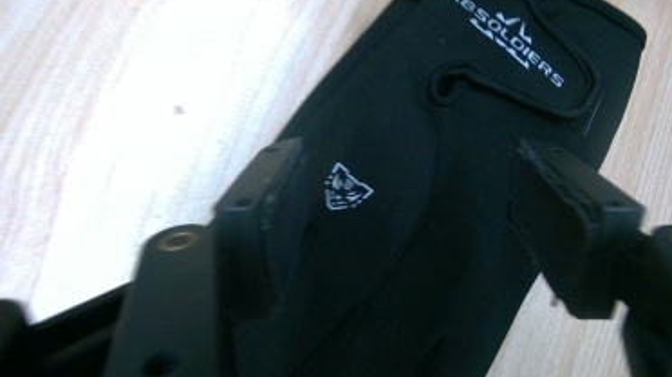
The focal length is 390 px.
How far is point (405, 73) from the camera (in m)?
0.131
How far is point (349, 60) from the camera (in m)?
0.129
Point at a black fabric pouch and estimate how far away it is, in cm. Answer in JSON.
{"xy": [494, 62], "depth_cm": 13.3}
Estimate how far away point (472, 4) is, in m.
0.135
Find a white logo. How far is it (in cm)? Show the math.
Position in the image: (347, 192)
Opposite edges: (327, 180), (358, 205)
Apparent size = √((358 - 327)² + (205 - 180)²) = 40 px
Actual size ≈ 1.1 cm
Depth = focal length · actual size / apparent size = 390 · 1.1 / 40 = 10.7 cm
